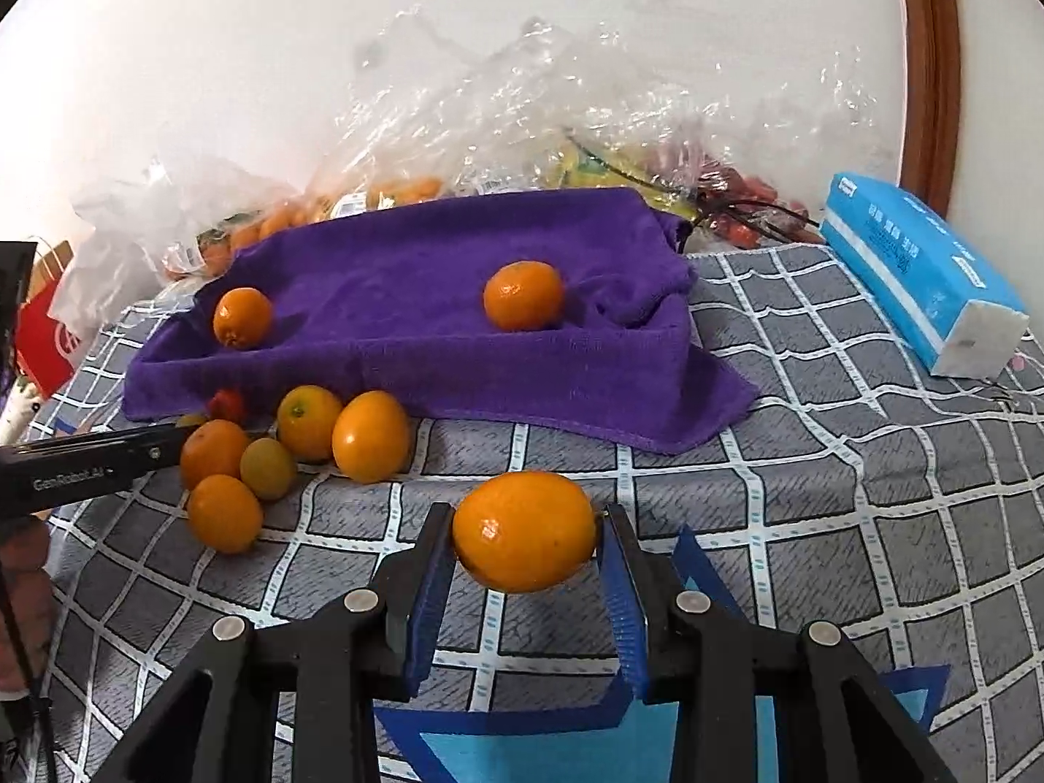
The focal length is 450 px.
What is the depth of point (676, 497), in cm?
13.8
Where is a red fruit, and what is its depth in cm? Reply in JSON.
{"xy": [228, 404], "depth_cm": 19.6}
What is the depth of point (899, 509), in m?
0.116
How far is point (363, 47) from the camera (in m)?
0.361
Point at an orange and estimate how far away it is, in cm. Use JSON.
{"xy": [524, 295], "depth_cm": 21.8}
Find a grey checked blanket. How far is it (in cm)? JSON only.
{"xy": [893, 503], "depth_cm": 11.8}
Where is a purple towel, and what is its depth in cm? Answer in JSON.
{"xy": [378, 299], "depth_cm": 28.8}
